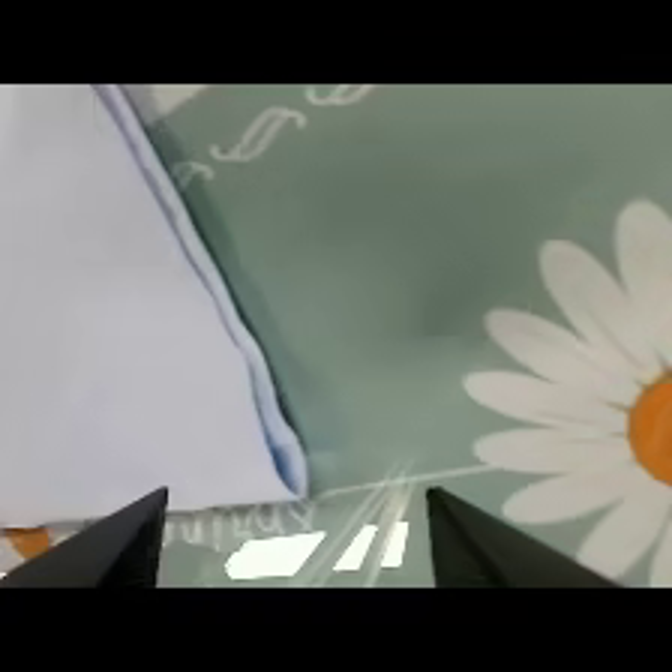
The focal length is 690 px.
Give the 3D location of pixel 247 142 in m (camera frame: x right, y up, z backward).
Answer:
(-0.013, 0.068, -0.202)

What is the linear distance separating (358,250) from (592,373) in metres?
0.073

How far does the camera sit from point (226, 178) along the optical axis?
0.212 meters

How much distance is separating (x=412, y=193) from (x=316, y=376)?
7.1 centimetres

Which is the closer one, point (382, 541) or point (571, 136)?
point (571, 136)

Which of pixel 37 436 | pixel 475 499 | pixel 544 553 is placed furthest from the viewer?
pixel 37 436

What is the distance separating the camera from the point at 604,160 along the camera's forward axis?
0.159 m

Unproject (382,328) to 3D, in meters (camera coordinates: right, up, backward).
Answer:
(0.028, 0.014, -0.209)

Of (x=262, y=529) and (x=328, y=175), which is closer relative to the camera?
(x=328, y=175)

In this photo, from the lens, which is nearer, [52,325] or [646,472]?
[646,472]

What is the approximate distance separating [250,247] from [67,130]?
7.8 cm

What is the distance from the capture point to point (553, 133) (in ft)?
0.531

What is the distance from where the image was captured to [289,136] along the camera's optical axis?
0.640 ft

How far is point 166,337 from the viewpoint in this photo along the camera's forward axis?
0.837 feet

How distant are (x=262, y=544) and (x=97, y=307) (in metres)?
0.117

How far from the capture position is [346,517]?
0.834 feet

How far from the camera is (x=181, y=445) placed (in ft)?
0.914

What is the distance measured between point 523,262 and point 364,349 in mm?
57

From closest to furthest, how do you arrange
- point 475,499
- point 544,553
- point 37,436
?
point 544,553, point 475,499, point 37,436

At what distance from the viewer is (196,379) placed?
10.12 inches

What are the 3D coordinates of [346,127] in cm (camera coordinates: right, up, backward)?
(1.5, 6.6, -18.6)

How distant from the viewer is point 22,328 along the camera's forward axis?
0.293 metres

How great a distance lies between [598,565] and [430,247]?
0.365 feet
